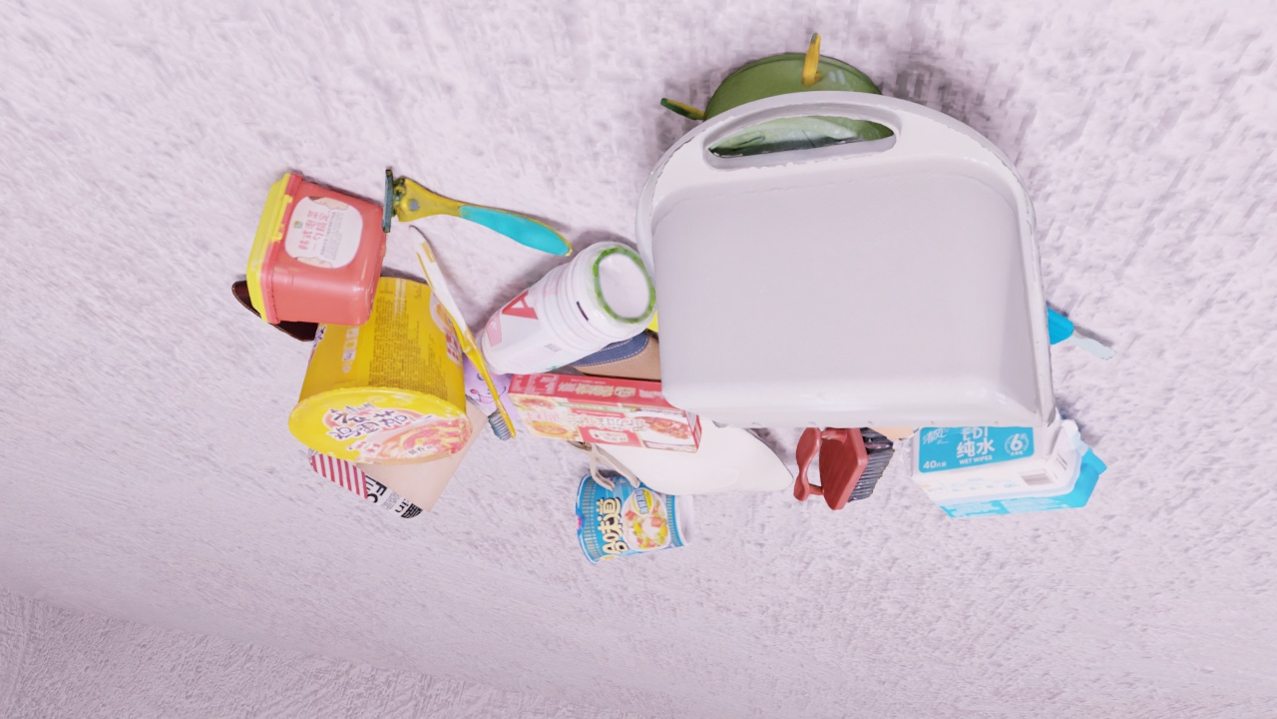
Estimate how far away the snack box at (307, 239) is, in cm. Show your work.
Edge pixels: (298, 173), (298, 321)
Actual span across the view ≈ 10.3 cm
Apparent span = 321 − 173 = 148 px
Focal length ≈ 920 px
Depth = focal length × actual span / apparent span = 920 × 10.3 / 148 = 64.0 cm
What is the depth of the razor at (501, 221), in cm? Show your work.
Edge pixels: (384, 216), (570, 243)
Actual span across the view ≈ 12.6 cm
Apparent span = √((570 − 384)² + (243 − 216)²) = 188 px
Depth = focal length × actual span / apparent span = 920 × 12.6 / 188 = 61.7 cm
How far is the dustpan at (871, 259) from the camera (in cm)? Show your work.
Edge pixels: (640, 254), (1039, 254)
Actual span across the view ≈ 22.5 cm
Apparent span = 1039 − 640 = 399 px
Depth = focal length × actual span / apparent span = 920 × 22.5 / 399 = 51.9 cm
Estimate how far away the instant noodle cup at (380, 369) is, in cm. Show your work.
Edge pixels: (382, 276), (381, 464)
Actual span across the view ≈ 14.9 cm
Apparent span = √((382 − 381)² + (464 − 276)²) = 188 px
Depth = focal length × actual span / apparent span = 920 × 14.9 / 188 = 72.9 cm
